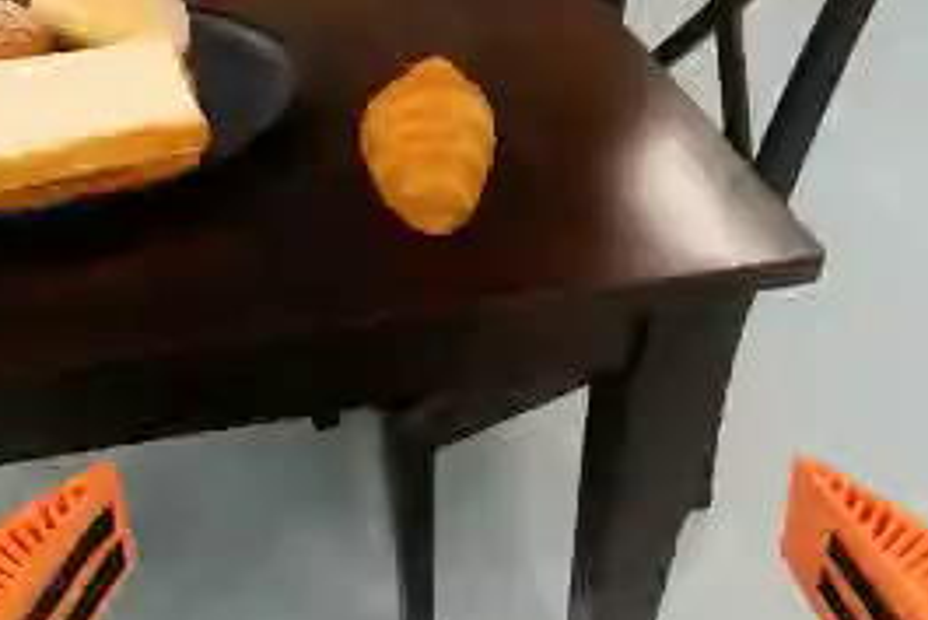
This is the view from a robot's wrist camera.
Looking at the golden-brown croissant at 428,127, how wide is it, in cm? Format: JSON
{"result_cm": 7.5}
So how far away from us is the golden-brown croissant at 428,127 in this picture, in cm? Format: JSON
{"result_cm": 40.9}
